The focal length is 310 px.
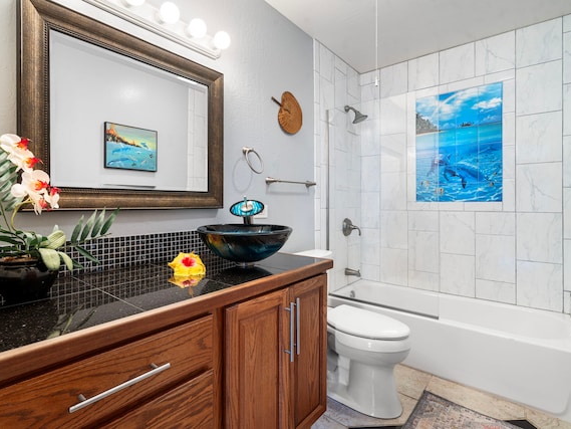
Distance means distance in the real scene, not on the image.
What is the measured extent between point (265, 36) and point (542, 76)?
207cm

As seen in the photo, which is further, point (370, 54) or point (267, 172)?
point (370, 54)

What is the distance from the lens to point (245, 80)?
1.86m

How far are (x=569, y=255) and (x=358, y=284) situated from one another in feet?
4.97

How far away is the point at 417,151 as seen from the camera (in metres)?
2.82

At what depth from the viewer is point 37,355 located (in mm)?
541

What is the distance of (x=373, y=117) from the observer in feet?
9.74

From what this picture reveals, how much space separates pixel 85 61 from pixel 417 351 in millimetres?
2561

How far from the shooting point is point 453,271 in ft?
8.89

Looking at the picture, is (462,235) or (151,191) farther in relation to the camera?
(462,235)

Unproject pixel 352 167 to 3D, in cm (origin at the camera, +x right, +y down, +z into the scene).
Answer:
(63, -44, 294)

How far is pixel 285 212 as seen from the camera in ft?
7.15

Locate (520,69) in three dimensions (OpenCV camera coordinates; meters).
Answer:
(1.79, -1.11, 2.45)

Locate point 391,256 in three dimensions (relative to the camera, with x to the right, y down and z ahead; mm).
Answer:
(995, 397, 2950)

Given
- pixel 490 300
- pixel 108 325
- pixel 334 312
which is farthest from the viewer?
pixel 490 300

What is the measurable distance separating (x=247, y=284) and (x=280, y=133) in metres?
1.38

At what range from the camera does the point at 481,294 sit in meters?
2.60

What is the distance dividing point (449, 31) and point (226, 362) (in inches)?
111

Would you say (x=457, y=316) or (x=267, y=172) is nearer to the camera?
(x=267, y=172)

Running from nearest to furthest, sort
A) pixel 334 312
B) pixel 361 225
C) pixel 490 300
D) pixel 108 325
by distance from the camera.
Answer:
pixel 108 325, pixel 334 312, pixel 490 300, pixel 361 225

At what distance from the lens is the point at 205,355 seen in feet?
2.81

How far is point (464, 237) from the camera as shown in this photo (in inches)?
105

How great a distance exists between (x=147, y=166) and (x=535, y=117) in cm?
274
